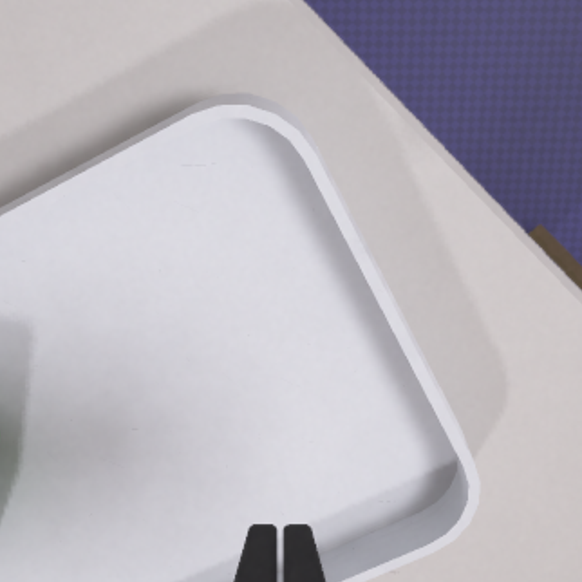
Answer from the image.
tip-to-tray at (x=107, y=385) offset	Left 4 centimeters, then up 1 centimeter, then forward 6 centimeters.
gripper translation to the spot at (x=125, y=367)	Left 4 centimeters, then up 1 centimeter, then forward 6 centimeters.
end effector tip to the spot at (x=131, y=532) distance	8 centimeters.
